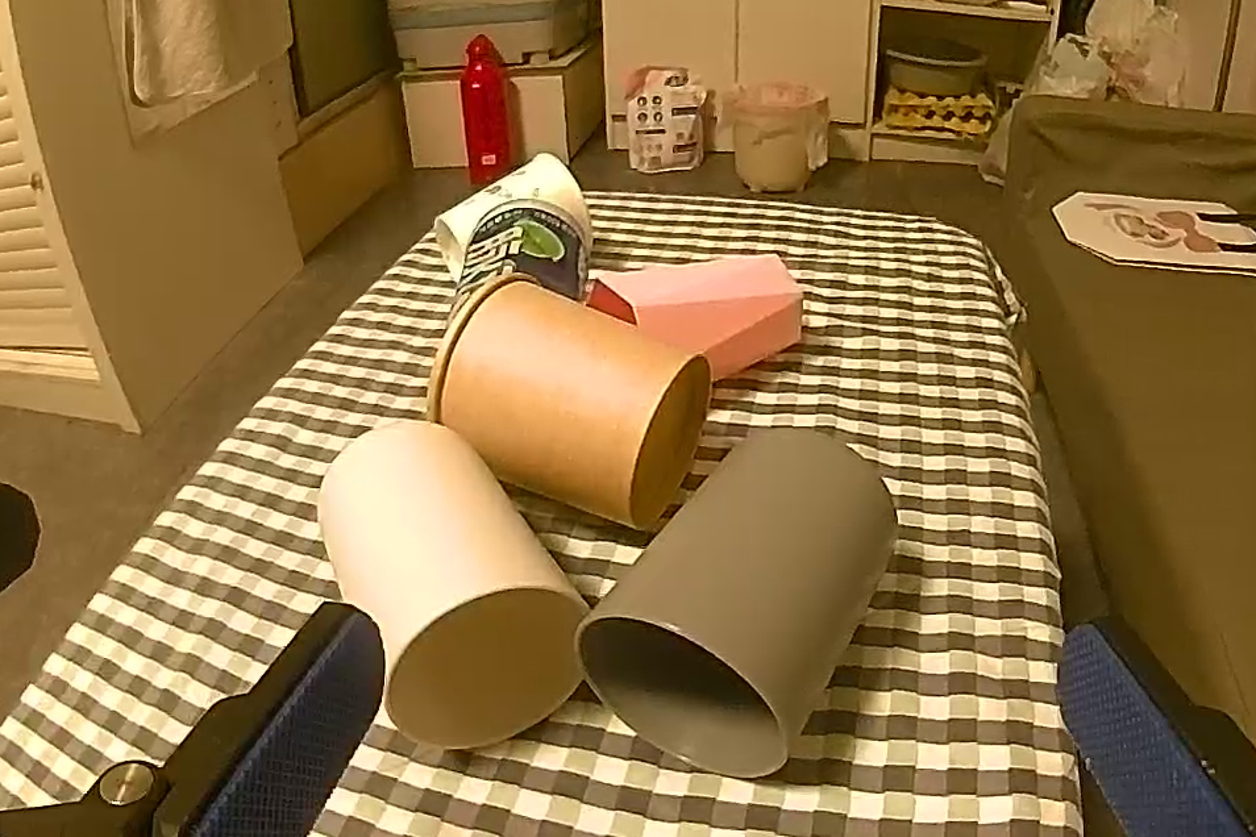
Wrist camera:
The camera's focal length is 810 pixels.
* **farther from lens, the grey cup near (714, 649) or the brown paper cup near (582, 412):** The brown paper cup.
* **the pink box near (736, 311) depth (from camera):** 38.7 cm.
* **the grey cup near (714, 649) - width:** 6.5 cm.
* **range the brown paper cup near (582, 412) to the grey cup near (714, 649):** 11.7 cm.
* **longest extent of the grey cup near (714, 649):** 11.7 cm.
